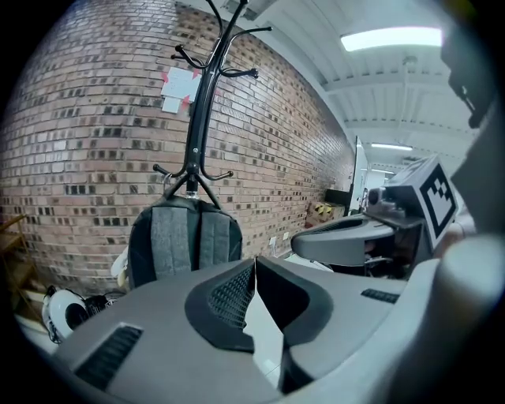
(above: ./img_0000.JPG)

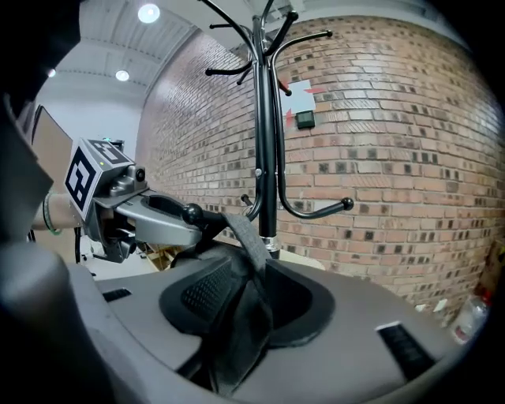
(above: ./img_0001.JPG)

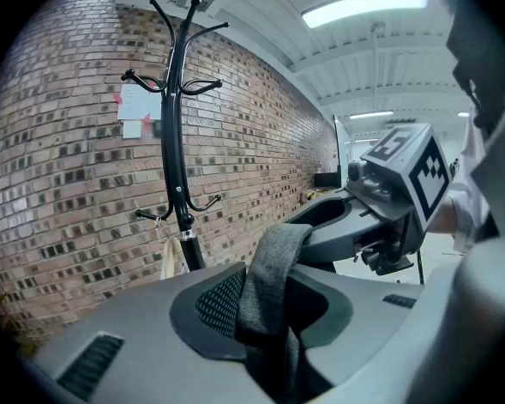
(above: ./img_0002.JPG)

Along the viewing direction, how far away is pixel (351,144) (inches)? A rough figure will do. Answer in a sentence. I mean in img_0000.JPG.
The estimated depth of pixel (351,144) from the camera is 109 in.

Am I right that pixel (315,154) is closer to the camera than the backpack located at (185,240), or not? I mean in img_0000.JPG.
nope

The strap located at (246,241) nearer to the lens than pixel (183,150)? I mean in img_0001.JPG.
yep

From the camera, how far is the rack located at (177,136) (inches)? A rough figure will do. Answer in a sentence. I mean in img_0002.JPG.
The distance between the camera and the rack located at (177,136) comes out to 11 in.

